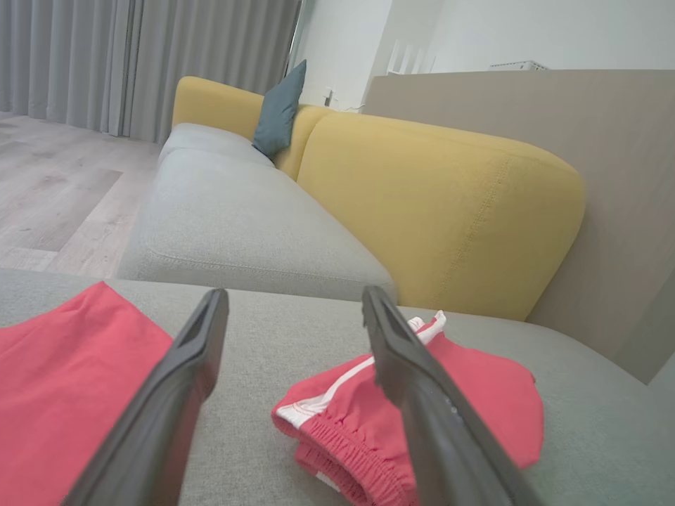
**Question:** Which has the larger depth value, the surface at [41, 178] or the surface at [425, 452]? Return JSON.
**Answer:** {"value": "surface at [41, 178]"}

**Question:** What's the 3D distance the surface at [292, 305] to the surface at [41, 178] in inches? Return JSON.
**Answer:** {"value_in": 71.1}

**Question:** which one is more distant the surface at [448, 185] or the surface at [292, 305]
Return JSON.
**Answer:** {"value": "surface at [448, 185]"}

